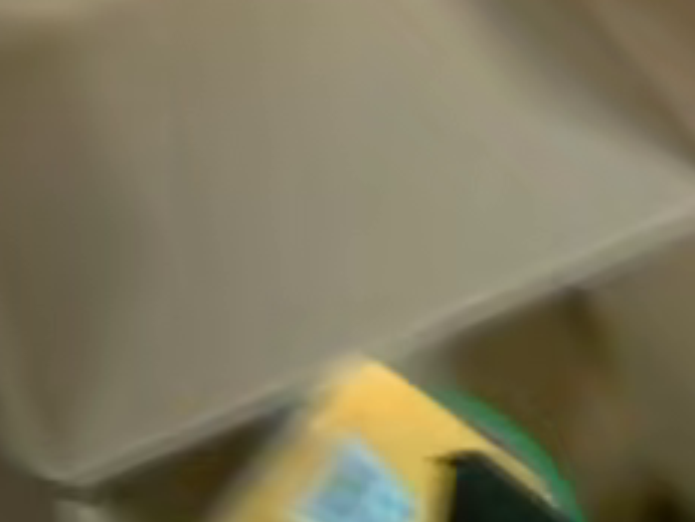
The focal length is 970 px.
Verify: the point at (150, 407) has smaller depth from the camera than the point at (266, 73).
Answer: yes
Depth check: which is nearer the camera, the point at (663, 129) or the point at (240, 347)? Use a full sentence.
Answer: Checking the point at (663, 129) against the point at (240, 347), the one with less depth is the point at (240, 347).
How long would a straight line from the point at (595, 463) to the point at (311, 278) be? No need to be exact. Use a full sentence.
Answer: The vector from the point at (595, 463) to the point at (311, 278) has a length of 16 cm.
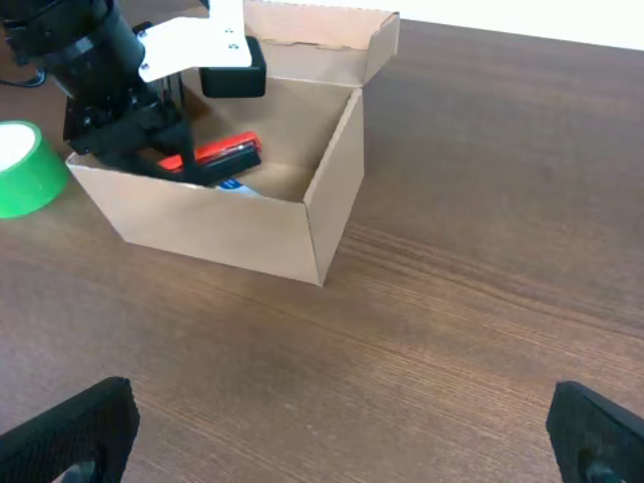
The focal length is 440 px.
Verify: the point at (36, 432) has smaller depth from the camera than the point at (295, 110).
Answer: yes
Depth check: which is nearer the camera, the point at (348, 379) or the point at (628, 142)? Use a full sentence.
Answer: Checking the point at (348, 379) against the point at (628, 142), the one with less depth is the point at (348, 379).
How long would a straight line from the point at (36, 432) to the point at (168, 396) be? No need to be exact. Use a full sentence.
Answer: The vector from the point at (36, 432) to the point at (168, 396) has a length of 27 cm.
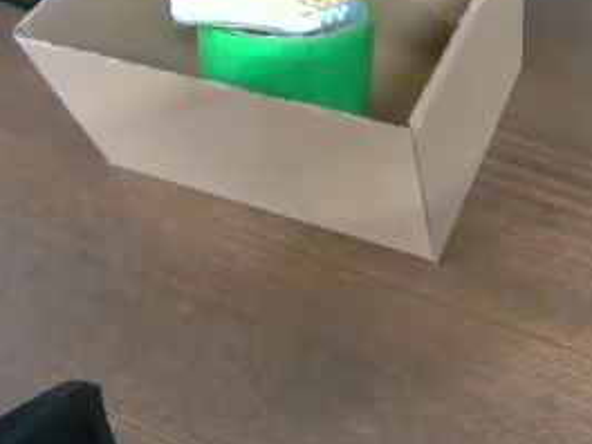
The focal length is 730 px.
Verify: the point at (382, 135) has smaller depth from the camera than the point at (218, 281).
Answer: yes
How long would a straight line from the point at (164, 324) to the point at (223, 431) be? No need to be exact. Use a full sentence.
Answer: The vector from the point at (164, 324) to the point at (223, 431) has a length of 6 cm.
